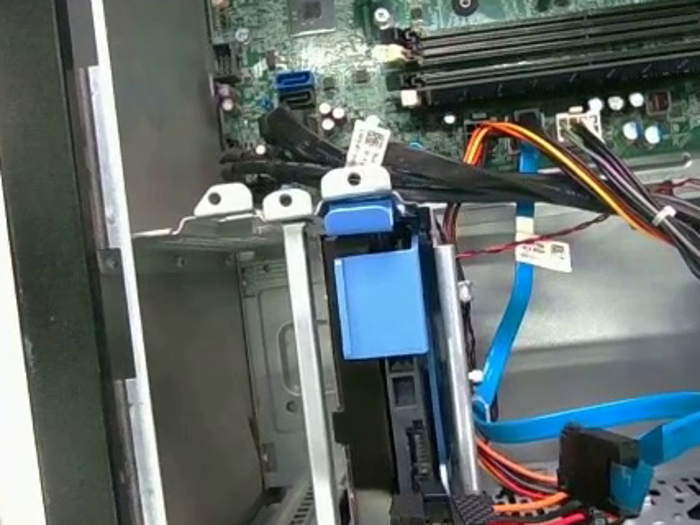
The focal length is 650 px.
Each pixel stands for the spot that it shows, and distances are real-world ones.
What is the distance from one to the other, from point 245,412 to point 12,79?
0.611 feet

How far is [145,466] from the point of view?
0.160 meters

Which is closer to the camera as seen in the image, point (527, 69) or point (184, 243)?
point (184, 243)

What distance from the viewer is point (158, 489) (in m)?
0.161

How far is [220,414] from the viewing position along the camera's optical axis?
0.267 meters

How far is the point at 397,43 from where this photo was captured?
0.285 metres

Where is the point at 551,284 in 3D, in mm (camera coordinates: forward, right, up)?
(309, 98, -11)

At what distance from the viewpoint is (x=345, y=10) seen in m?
0.304

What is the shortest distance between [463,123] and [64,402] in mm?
203

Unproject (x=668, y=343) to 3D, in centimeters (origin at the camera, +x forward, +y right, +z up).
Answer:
(30.1, 15.3, -3.9)

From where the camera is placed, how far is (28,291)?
0.515 feet

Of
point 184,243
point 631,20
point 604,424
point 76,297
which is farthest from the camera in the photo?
point 631,20

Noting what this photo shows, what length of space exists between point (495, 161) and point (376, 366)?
15.0cm

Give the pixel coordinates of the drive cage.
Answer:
(299,365)

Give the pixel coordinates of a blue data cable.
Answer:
(612, 415)

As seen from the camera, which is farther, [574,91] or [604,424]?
[574,91]

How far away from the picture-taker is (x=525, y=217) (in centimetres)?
25.2

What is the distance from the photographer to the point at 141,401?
0.161 meters

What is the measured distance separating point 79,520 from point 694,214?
22.0 cm
